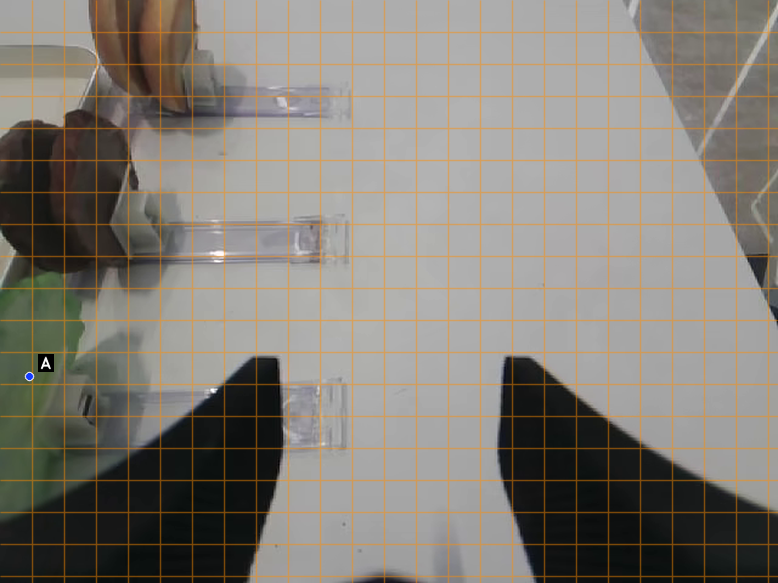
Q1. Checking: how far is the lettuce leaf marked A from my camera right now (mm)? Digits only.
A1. 271

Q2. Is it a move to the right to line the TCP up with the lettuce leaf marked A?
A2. No.

